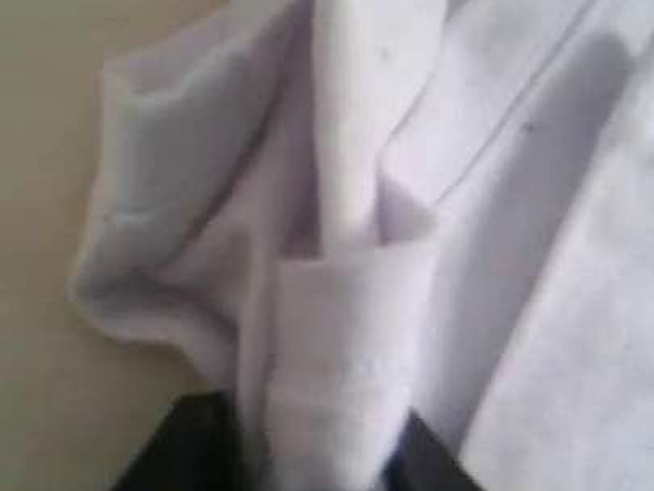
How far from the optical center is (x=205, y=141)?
4.67 inches

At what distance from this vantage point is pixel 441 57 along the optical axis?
13.9 centimetres

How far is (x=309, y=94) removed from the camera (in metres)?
0.12

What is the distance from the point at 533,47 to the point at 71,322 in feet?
0.31

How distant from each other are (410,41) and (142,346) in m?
0.07

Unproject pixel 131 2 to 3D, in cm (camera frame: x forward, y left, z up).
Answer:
(14.3, 3.5, 4.4)

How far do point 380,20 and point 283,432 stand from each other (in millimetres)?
66

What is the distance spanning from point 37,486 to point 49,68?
7.0 cm

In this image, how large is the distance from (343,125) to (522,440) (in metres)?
0.06

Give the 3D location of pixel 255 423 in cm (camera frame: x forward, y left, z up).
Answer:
(11.0, 1.0, -2.5)

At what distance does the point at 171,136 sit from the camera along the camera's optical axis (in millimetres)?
117

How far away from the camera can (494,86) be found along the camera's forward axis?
0.14 metres

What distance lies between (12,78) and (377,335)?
0.08 meters

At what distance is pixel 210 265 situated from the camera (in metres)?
0.12

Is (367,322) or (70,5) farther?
(70,5)

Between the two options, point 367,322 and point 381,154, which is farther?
point 381,154

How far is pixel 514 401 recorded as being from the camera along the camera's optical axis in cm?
13.3

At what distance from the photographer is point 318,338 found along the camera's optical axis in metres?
0.10

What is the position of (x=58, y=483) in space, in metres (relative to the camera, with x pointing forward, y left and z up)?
(0.127, 0.043, -0.038)

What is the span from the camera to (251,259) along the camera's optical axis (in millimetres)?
117

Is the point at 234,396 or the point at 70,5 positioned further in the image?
the point at 70,5
